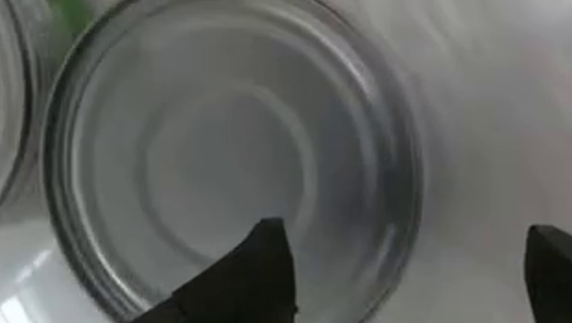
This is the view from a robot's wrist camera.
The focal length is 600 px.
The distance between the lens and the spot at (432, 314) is 14.9 centimeters.
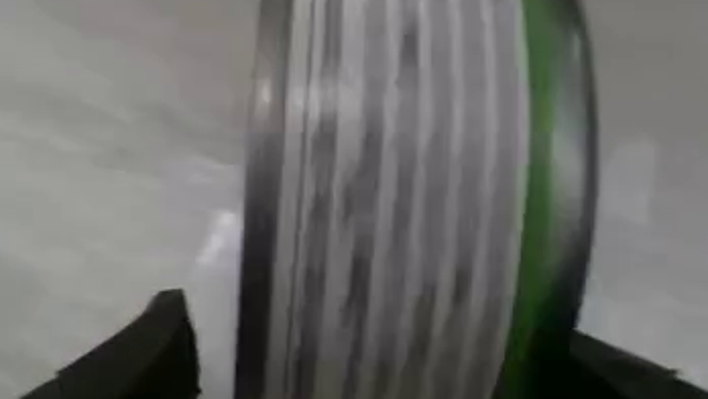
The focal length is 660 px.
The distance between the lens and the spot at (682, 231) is 15.4 centimeters.
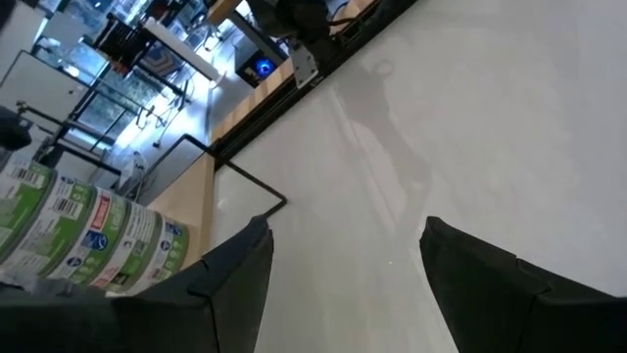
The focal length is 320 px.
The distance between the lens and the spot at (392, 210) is 37.1 centimeters.
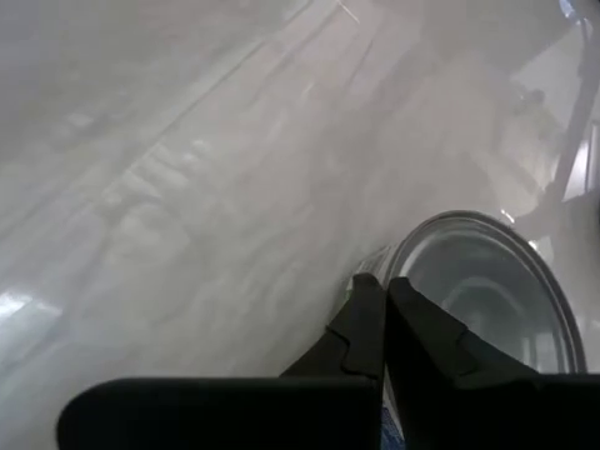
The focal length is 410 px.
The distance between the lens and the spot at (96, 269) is 8.6 centimeters.
